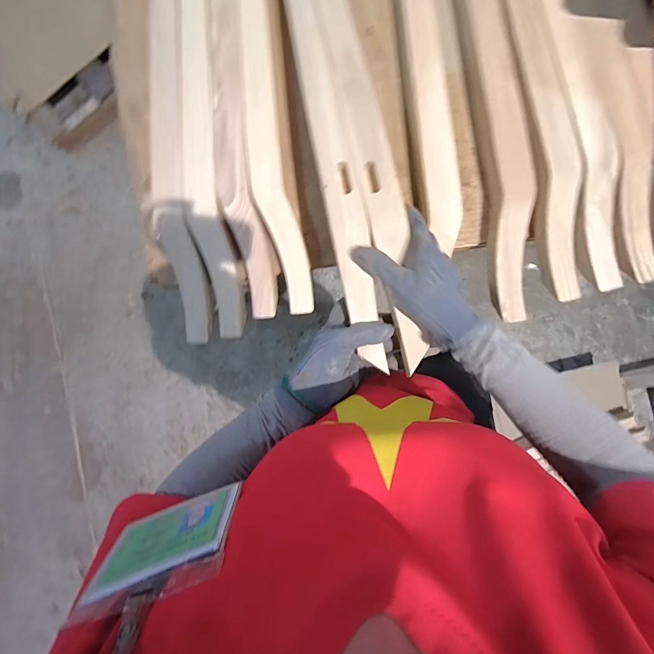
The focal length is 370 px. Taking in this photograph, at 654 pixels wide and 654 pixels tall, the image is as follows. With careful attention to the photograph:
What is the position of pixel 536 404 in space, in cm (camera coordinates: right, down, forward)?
(19.5, 7.2, 34.4)

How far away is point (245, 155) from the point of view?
496 mm

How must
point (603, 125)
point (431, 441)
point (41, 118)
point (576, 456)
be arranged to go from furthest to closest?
point (41, 118) → point (603, 125) → point (576, 456) → point (431, 441)

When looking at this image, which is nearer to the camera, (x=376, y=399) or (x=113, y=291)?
(x=376, y=399)

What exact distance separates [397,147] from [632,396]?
54.89 inches

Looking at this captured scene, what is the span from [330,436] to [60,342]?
1.505m

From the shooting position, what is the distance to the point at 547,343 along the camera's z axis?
4.387 ft

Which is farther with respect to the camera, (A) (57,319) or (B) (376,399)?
(A) (57,319)

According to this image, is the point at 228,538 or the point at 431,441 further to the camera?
the point at 431,441

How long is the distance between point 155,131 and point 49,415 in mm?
1387

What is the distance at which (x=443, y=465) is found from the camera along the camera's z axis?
25.4cm

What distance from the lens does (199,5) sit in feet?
1.624

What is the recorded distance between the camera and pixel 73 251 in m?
1.390

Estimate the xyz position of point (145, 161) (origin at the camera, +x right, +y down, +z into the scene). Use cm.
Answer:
(-25.2, -23.0, 51.3)

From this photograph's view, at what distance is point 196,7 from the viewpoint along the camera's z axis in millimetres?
496

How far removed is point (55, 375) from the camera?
1.413 m

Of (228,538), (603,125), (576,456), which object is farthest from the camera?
(603,125)

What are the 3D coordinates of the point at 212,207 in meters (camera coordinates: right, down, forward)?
(-0.155, -0.162, 0.500)

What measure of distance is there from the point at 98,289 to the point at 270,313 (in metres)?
1.181

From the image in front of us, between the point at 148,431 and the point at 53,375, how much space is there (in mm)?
432

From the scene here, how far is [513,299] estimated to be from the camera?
19.31 inches

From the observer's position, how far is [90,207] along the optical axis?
1.376m

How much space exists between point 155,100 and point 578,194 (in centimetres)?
57.6
